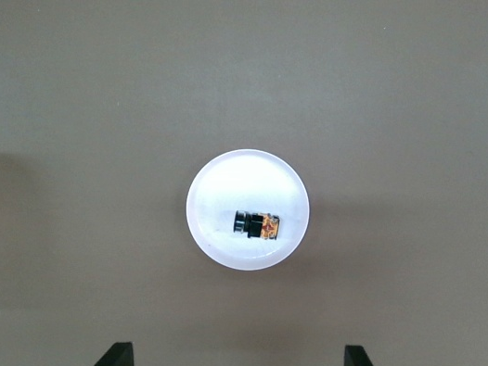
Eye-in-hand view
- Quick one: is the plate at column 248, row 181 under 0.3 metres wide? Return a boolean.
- true
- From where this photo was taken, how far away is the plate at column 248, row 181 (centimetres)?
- 55.0 centimetres
